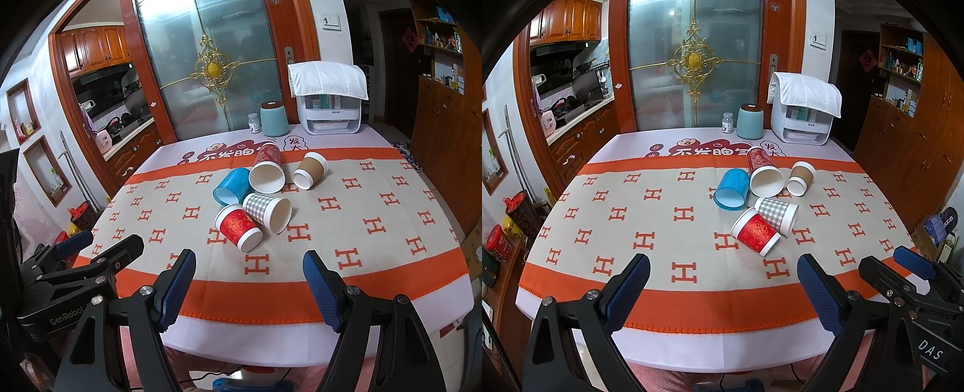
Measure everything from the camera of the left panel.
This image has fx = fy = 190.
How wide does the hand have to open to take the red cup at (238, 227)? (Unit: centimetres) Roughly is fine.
6 cm.

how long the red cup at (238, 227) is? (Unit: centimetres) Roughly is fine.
10 cm.

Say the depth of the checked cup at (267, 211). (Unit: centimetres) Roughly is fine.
36 cm.

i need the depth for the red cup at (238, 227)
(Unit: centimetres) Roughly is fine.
35 cm.

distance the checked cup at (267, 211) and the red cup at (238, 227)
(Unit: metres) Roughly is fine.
0.06 m.

